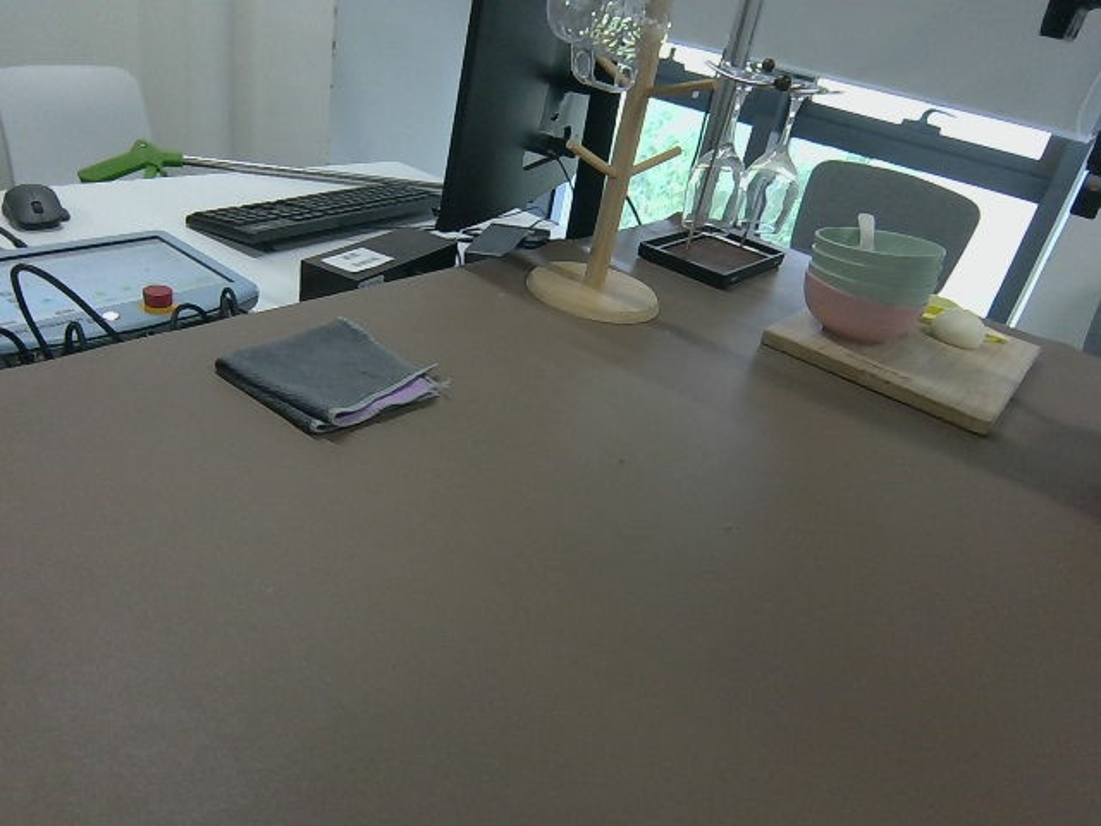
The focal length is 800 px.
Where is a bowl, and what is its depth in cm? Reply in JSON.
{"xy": [857, 319], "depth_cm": 83.3}
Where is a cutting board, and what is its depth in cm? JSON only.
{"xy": [960, 386], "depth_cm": 81.2}
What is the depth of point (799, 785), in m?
0.368
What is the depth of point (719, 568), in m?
0.499
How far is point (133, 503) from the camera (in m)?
0.449
